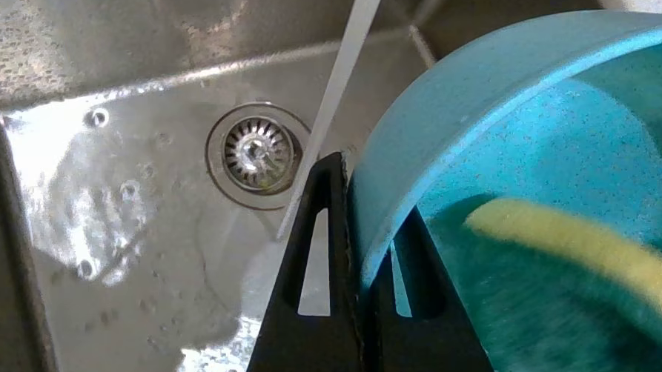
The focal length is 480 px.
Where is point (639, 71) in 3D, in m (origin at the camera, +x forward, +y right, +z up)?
(0.128, 0.079, 0.030)

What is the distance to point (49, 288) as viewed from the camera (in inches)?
15.58

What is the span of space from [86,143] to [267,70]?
197 millimetres

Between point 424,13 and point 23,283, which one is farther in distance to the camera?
point 424,13

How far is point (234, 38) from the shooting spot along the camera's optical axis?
0.47 m

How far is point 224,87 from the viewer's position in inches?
19.57

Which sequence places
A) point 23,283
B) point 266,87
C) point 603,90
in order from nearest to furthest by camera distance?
point 603,90 < point 23,283 < point 266,87

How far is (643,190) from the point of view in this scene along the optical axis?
15.1 centimetres

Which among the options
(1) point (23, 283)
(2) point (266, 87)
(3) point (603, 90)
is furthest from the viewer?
(2) point (266, 87)

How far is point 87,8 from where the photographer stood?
0.36 meters

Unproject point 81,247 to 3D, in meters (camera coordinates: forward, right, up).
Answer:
(0.413, -0.220, -0.055)

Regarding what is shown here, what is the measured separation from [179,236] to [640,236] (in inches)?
14.61

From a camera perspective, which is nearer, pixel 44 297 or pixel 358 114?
pixel 44 297

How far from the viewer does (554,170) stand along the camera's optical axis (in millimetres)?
154

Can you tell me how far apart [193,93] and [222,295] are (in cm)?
20.6

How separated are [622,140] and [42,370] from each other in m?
0.42

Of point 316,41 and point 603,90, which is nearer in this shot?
point 603,90

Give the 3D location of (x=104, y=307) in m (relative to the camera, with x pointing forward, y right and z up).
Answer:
(0.403, -0.194, -0.105)

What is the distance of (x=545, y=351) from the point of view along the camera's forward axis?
15.1 centimetres

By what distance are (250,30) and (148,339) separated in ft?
0.98

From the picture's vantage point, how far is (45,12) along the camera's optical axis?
1.136 feet

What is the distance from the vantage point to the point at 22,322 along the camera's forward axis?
0.36 m

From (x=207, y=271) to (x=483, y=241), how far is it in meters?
0.33
